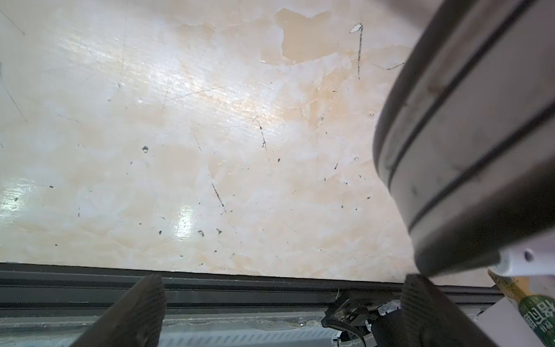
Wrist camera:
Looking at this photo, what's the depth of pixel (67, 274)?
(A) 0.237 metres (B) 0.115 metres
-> A
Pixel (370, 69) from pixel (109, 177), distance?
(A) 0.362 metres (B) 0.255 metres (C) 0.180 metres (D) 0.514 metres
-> C
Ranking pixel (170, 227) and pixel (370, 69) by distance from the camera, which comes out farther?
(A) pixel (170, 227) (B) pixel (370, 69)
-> A
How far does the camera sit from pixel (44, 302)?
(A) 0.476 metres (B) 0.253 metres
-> B
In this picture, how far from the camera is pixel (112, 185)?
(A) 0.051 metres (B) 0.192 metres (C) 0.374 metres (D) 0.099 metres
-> B
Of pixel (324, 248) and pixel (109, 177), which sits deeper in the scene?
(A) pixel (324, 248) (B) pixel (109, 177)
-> A
